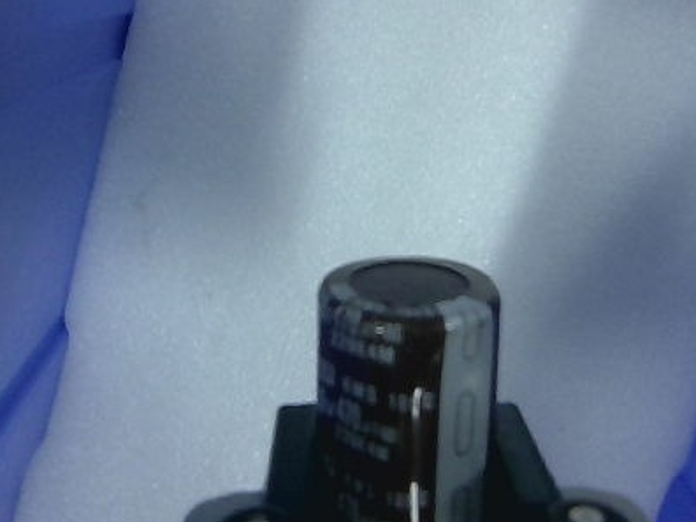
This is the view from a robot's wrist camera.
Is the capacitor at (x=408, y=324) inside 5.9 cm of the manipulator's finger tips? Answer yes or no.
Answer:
yes
